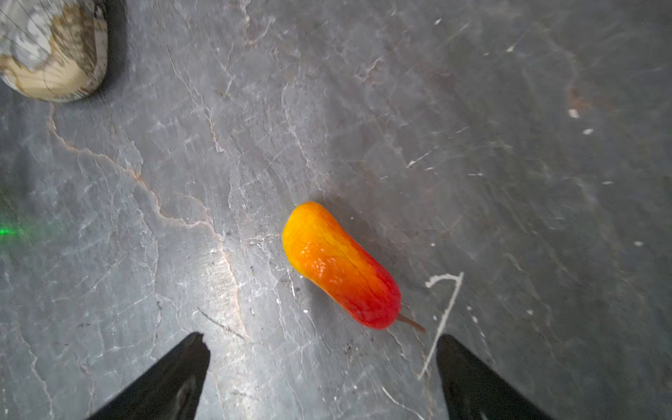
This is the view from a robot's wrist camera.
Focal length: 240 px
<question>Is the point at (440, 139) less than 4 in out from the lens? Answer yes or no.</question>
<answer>no</answer>
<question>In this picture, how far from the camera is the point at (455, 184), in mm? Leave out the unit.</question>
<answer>159</answer>
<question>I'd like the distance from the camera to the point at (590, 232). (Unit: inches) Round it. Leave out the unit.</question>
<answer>6</answer>
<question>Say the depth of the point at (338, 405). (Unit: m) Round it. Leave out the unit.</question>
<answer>0.15</answer>
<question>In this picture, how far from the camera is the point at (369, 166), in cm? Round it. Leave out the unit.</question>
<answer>16</answer>
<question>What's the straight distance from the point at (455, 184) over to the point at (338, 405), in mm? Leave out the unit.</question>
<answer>156</answer>
